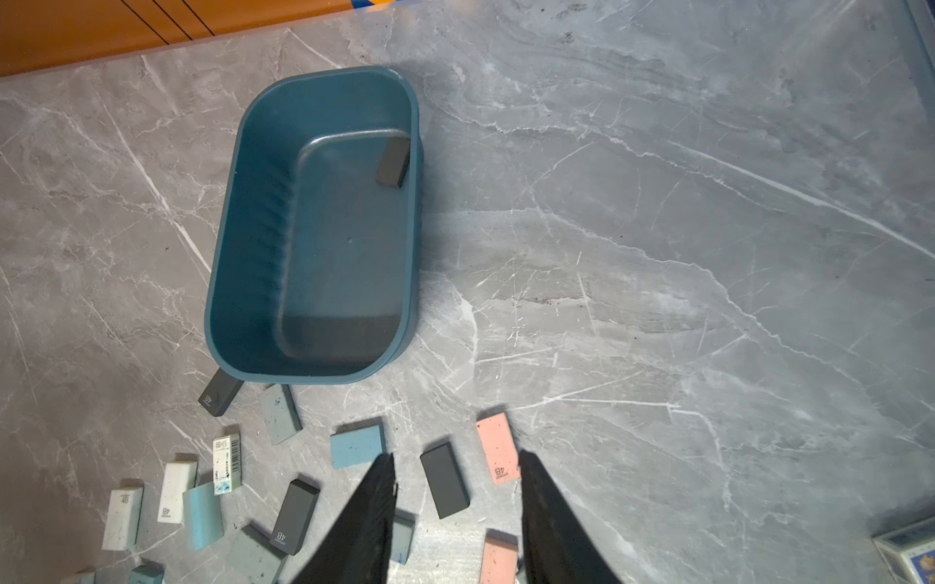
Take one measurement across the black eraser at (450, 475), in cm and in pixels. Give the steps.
Actual size ≈ 2.8 cm
Opposite edges: (428, 483), (462, 472)
Apparent size = √((462 - 428)² + (483 - 472)²) = 36 px
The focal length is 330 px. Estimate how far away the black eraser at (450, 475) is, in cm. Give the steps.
Depth = focal length · actual size / apparent size = 330 · 2.8 / 36 = 25.7 cm
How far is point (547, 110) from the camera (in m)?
0.318
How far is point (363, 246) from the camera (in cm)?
31.3
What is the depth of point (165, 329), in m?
0.334
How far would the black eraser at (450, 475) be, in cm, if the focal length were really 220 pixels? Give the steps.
Depth = focal length · actual size / apparent size = 220 · 2.8 / 36 = 17.1 cm
